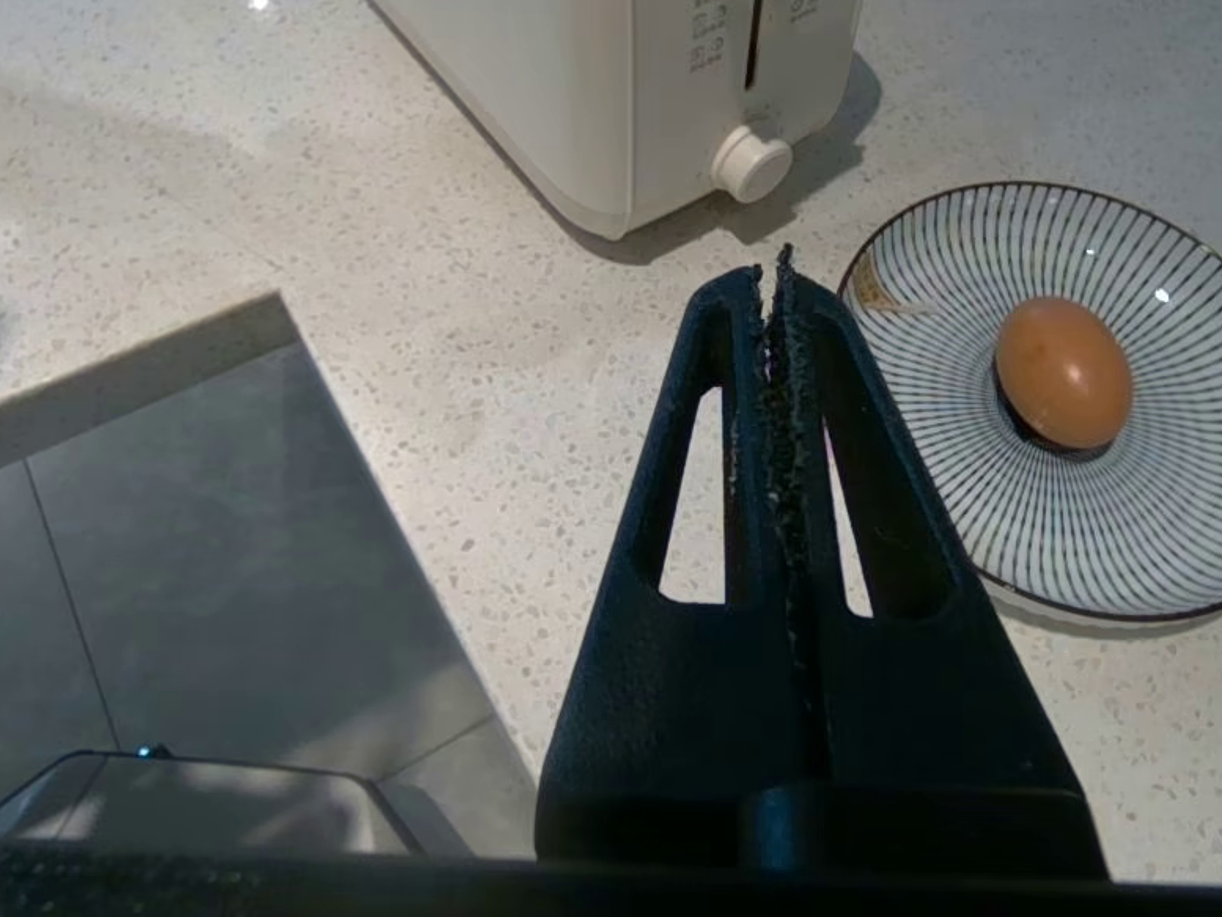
Query: Should the camera swing left or right to carry the striped plate @ (1145,533) away from the centre of the view?
Result: left
Query: If this photo were printed on thin paper and viewed from the back against a light, which side would the egg @ (1062,364) be on, right or left?
Result: left
